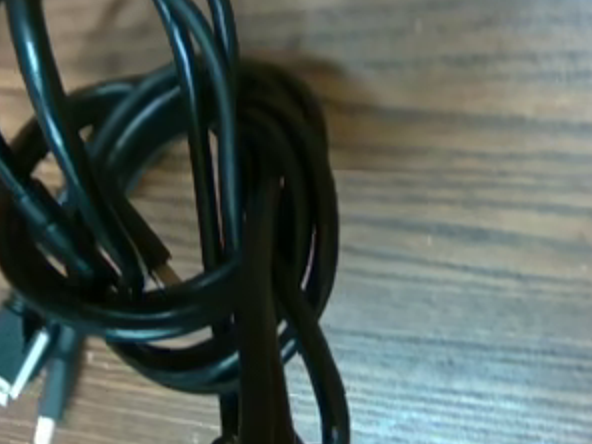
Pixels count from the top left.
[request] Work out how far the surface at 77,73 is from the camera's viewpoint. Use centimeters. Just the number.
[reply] 19.1
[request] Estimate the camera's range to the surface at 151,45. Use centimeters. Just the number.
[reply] 18.3
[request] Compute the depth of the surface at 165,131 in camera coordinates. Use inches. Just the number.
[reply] 6.7
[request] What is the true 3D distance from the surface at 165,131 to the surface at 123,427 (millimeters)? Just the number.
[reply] 114
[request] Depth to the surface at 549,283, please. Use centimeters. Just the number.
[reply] 17.5
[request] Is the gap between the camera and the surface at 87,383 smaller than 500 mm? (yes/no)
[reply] Yes.
